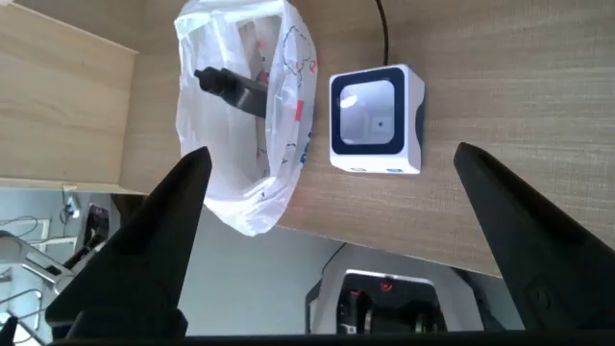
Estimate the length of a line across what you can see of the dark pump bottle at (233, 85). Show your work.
True size ~ 3.8 cm
Opposite edges: (226, 102), (238, 75)
Size in the image = sqrt((238 - 226)**2 + (102 - 75)**2) = 30 px
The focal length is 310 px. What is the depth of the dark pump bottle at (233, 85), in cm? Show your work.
Depth = focal length * true size / size in the image = 310 * 3.8 / 30 = 39.3 cm
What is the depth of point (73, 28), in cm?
62.5
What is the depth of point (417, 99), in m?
0.338
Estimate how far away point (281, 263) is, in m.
1.394
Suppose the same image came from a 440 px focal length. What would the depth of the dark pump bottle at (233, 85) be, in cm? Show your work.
Depth = focal length * true size / size in the image = 440 * 3.8 / 30 = 55.7 cm
